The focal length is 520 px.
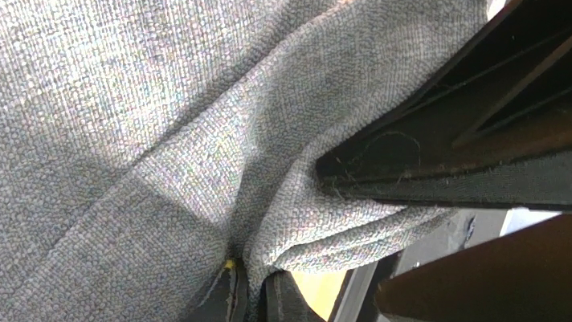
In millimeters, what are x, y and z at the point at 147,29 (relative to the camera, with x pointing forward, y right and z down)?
(114, -30, -28)

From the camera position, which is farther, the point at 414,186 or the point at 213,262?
the point at 213,262

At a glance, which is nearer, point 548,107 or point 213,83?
point 548,107

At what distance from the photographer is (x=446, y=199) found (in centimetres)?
10.6

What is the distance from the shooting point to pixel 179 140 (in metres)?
0.121

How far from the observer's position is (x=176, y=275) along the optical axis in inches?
4.96

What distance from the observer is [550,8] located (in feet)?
0.382

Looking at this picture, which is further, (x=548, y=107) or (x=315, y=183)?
(x=315, y=183)

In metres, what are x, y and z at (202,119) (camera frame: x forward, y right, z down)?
(0.123, -0.020, -0.010)

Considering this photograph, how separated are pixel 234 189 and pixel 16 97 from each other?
55 mm

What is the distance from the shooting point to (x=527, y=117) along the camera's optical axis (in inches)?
3.96

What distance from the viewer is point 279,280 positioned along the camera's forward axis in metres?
0.123

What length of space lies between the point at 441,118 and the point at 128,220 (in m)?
0.073

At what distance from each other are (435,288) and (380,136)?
0.170 feet

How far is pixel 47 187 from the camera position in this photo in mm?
104

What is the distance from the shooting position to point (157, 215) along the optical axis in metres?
0.121

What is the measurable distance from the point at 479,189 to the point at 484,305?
50mm

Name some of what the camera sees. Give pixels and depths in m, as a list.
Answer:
- napkin [39,96]: 0.100 m
